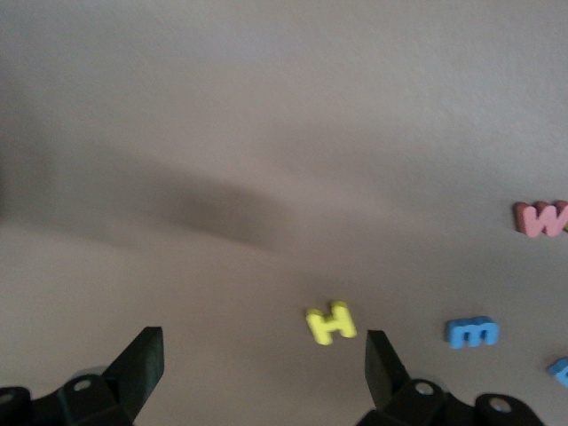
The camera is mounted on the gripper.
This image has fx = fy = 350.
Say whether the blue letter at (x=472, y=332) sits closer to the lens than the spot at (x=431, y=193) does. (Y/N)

N.

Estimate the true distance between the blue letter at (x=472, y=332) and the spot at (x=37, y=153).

13.3 inches.

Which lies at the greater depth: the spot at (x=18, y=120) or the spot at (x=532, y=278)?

The spot at (x=532, y=278).

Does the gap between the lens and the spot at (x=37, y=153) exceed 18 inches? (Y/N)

N.

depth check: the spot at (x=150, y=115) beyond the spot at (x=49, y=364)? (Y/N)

N.

